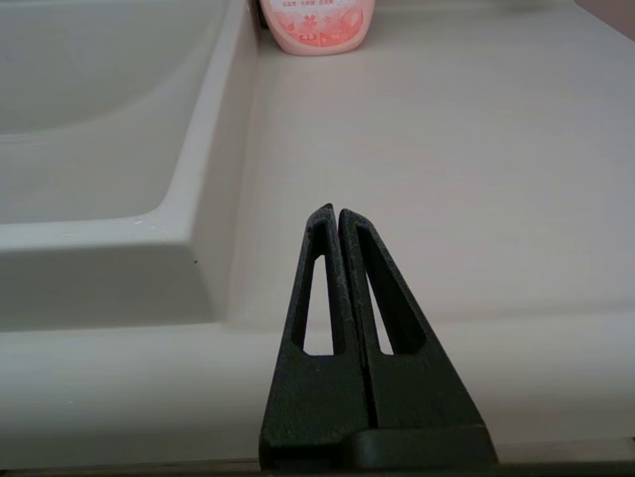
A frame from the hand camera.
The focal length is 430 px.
Camera distance of the spot at (x=409, y=255) in cm? Use a full sentence.
Answer:
The distance between the camera and the spot at (x=409, y=255) comes out to 23.7 cm.
From this vantage point, how far off is the spot at (x=92, y=351) in cm? Use a full sentence.
Answer:
Seen from the camera, the spot at (x=92, y=351) lies at a depth of 18.8 cm.
Depth comparison between the spot at (x=56, y=83) and the spot at (x=487, y=253): which is farther? Use a full sentence.
Answer:
Of the two, the spot at (x=56, y=83) and the spot at (x=487, y=253), the farther is the spot at (x=56, y=83).
Relative to the camera, is the spot at (x=442, y=30) nearer than the spot at (x=155, y=149)? Reply YES or NO.
Answer:
NO
How far away from the viewer does the spot at (x=187, y=91) sit in cm? Use a full sentence.
Answer:
The camera is separated from the spot at (x=187, y=91) by 40.1 cm.
